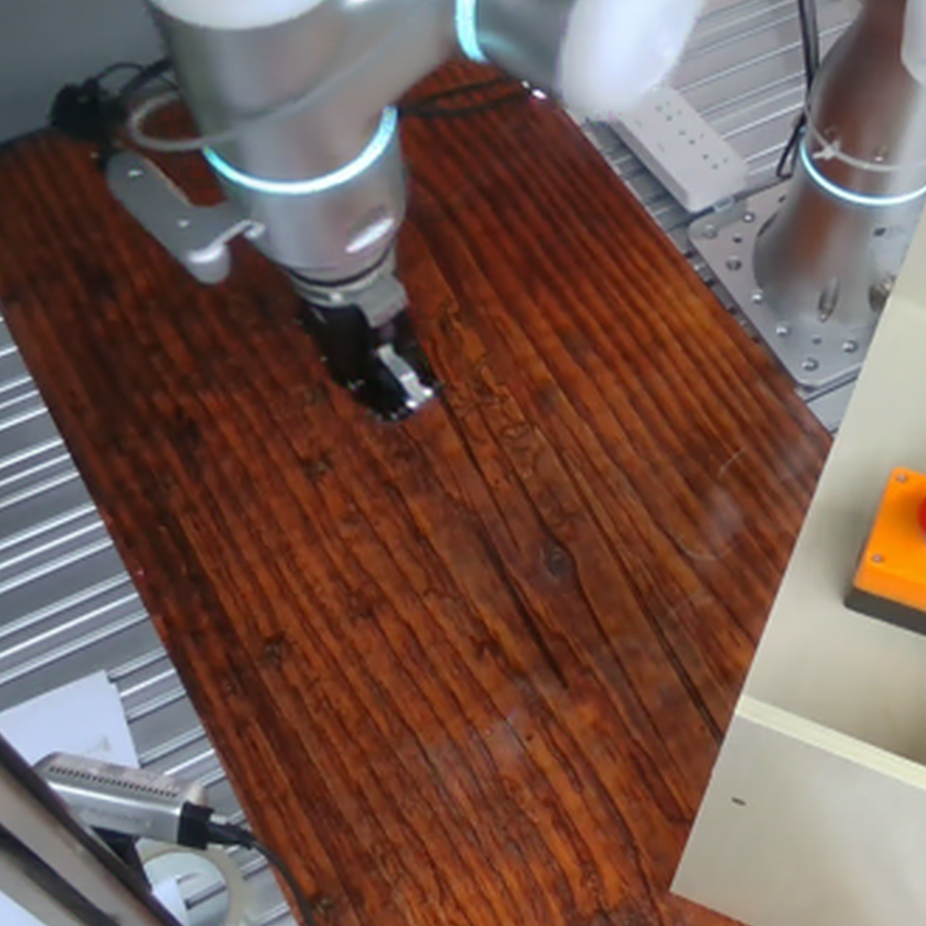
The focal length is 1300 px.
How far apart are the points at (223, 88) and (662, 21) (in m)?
0.205
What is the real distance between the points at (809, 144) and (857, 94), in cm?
9.1
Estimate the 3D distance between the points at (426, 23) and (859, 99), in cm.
51.5
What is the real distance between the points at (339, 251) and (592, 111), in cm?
16.9
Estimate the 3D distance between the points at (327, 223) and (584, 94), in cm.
15.9
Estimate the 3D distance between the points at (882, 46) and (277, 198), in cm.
52.8
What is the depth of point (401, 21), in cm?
60.8
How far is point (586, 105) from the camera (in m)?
0.623
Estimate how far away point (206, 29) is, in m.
0.560
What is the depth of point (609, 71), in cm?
60.3
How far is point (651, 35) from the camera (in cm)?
60.4
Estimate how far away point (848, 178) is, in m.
1.096
